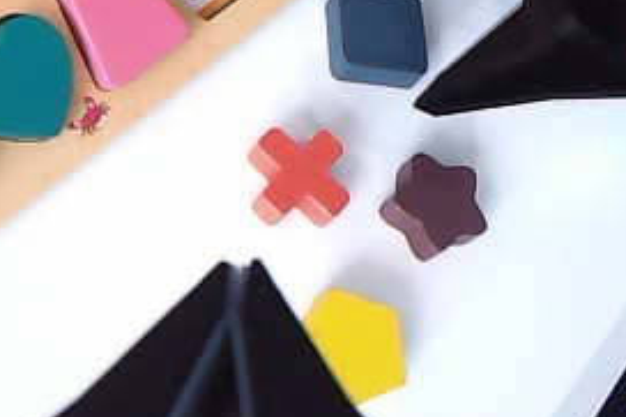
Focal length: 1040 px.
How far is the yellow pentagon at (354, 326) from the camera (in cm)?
29.3
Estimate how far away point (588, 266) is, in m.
0.35
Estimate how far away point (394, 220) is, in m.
0.33
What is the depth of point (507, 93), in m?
0.29
